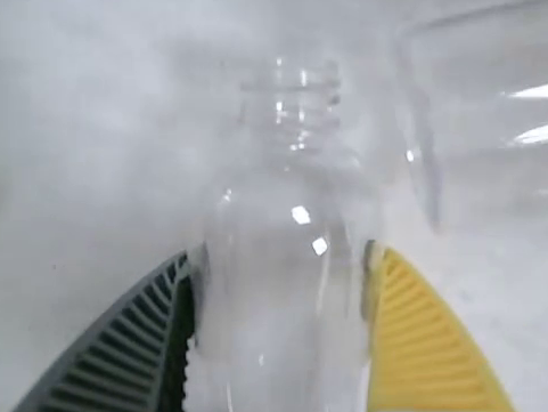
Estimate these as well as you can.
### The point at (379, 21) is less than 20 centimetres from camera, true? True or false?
True

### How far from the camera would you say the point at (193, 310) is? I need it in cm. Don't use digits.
Thirteen centimetres

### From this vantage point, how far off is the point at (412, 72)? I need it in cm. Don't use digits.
Twelve centimetres

